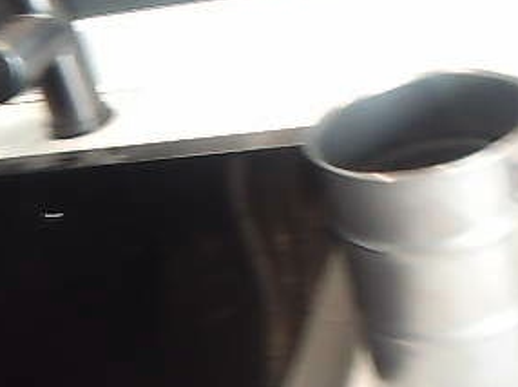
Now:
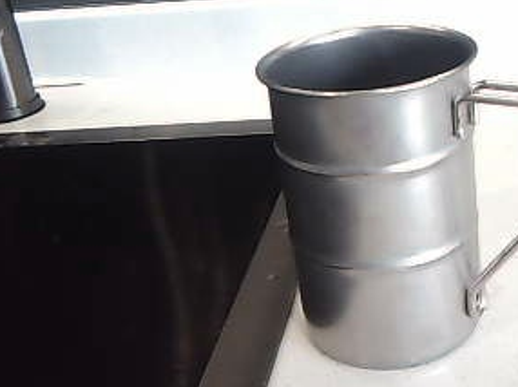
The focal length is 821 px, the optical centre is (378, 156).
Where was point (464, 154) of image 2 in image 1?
out of view
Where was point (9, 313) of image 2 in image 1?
[98, 320]
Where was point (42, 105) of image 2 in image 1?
[115, 115]
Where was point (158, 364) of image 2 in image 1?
[242, 364]
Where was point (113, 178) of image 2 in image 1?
[184, 192]
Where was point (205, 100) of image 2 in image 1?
[270, 103]
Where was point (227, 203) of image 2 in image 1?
[296, 212]
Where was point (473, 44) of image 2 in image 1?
out of view
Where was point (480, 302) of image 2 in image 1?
out of view
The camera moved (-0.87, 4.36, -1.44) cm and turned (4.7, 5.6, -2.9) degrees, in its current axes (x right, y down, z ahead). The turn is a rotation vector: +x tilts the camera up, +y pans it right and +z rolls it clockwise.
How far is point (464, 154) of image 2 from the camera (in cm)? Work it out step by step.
Match in image 1: out of view, so can't triangulate
Depth ≈ 27.4 cm
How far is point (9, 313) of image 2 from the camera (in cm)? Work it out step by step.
Match in image 1: (98, 320)
Lens distortion: small
Without the rotation = (98, 320) rotated by (-4.7, -5.6, 2.9) degrees = (-12, 382)
Shift in y = 382 - 313 = 69 px
Pixels from centre = 382 - 156 = 226 px
Depth = (focal length · move down - pixels from centre · move ahead) / shift = (821 · 4.36 - 226 · (-1.44)) / 69 = (3579.56 - (-325.44)) / 69 = 3905 / 69 = 56.6 cm
